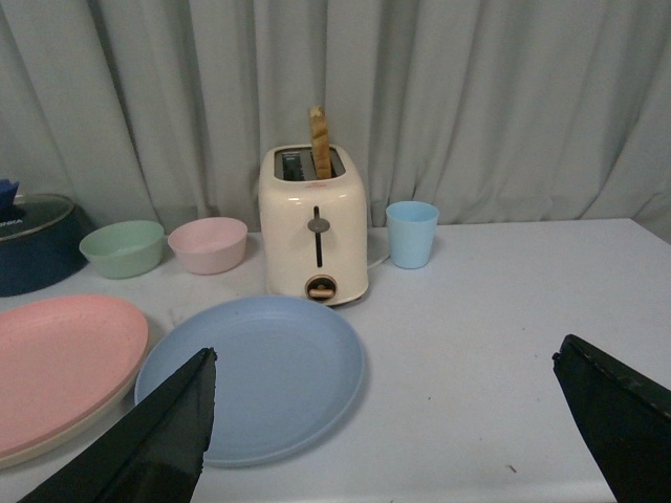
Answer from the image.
* **camera-to-blue plate at (254,373) distance:** 44.9 cm
* **the spot at pixel (67,213) vs the spot at pixel (309,201) nearer:** the spot at pixel (309,201)
* **camera depth of the spot at pixel (6,277):** 57.5 cm
* **the spot at pixel (359,364) depth (from camera):** 43.1 cm
* **distance from camera to the spot at pixel (552,297):** 56.9 cm
